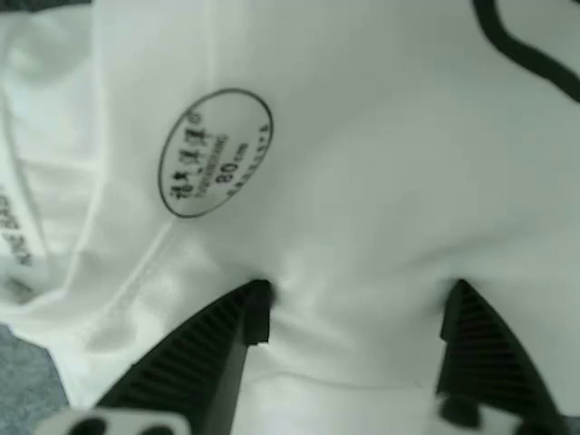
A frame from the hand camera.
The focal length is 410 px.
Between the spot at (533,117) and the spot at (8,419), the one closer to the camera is the spot at (533,117).
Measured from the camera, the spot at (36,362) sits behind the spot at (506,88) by 0.9 inches.
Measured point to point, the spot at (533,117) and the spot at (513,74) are 0.5 inches apart.
